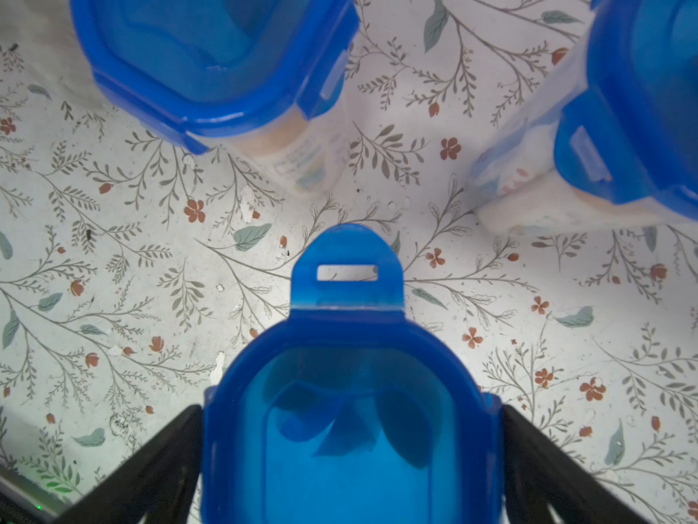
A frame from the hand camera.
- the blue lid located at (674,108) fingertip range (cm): 12.5
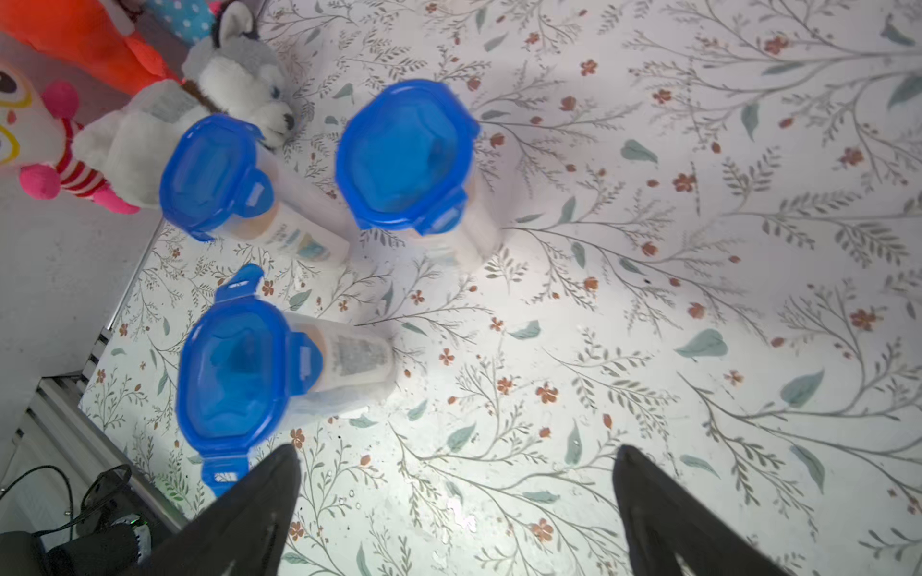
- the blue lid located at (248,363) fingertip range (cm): 15.2
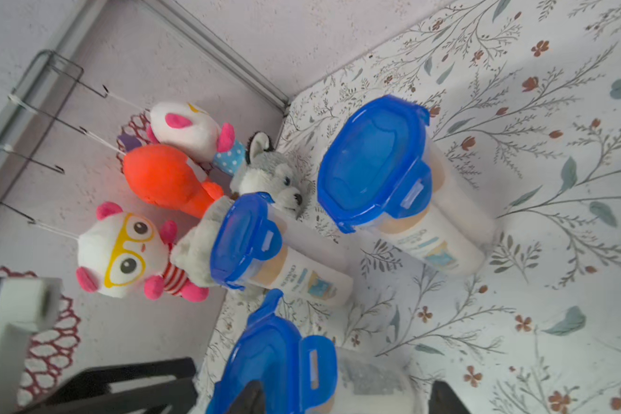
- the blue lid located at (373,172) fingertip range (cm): 12.6
